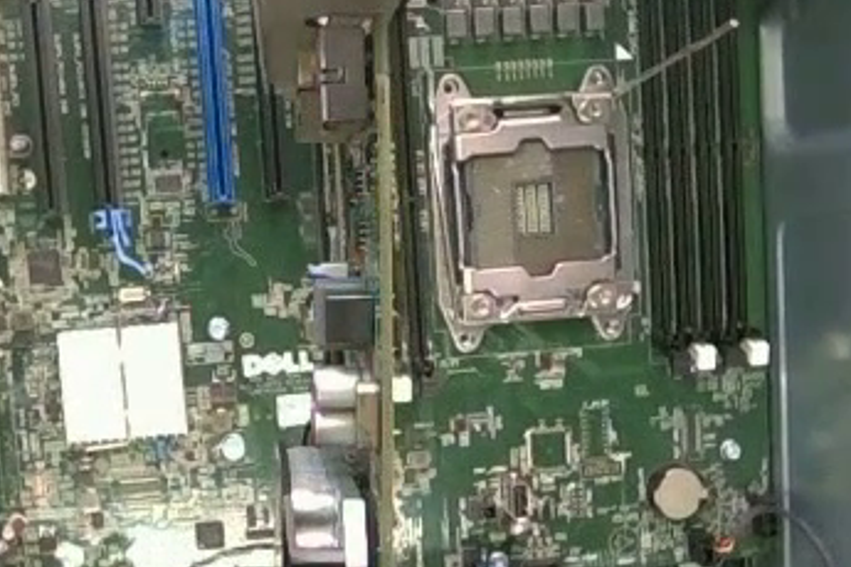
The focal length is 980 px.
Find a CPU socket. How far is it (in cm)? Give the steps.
Position in the image: (529, 173)
Opposite edges: (526, 97), (539, 319)
Span in pixels = sqrt((539 - 526)**2 + (319 - 97)**2) = 222 px
True span ~ 8.3 cm
Distance = focal length * true span / span in pixels = 980 * 8.3 / 222 = 36.6 cm
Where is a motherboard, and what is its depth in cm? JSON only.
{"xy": [146, 223], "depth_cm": 35.7}
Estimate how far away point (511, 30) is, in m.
0.354
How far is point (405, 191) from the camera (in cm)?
35.8
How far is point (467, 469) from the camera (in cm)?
37.3
